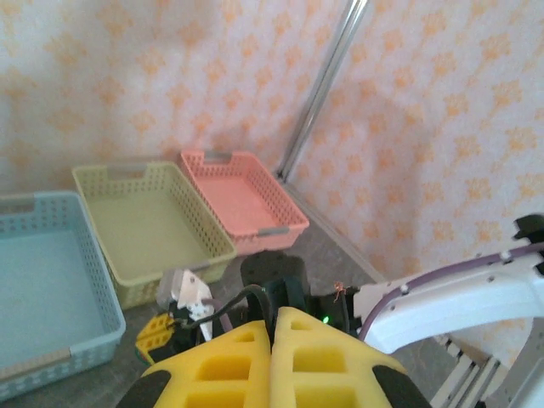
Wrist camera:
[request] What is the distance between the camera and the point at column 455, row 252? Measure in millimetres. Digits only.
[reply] 758
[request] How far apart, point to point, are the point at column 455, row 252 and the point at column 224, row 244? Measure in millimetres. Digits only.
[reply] 527
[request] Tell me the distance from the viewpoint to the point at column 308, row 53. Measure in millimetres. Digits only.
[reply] 854
